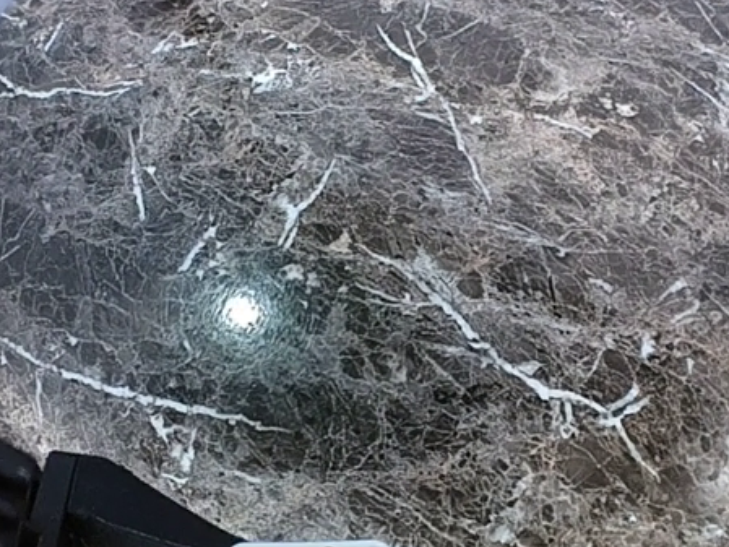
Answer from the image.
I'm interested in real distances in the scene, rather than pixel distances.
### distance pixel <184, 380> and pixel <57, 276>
around 5.5 inches

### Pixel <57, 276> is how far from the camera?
around 14.8 inches

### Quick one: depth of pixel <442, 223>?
around 13.6 inches

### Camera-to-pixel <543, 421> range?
around 11.8 inches

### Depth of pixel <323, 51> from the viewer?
around 15.9 inches

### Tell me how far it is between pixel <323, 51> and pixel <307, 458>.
around 11.5 inches

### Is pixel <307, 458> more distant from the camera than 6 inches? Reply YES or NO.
YES

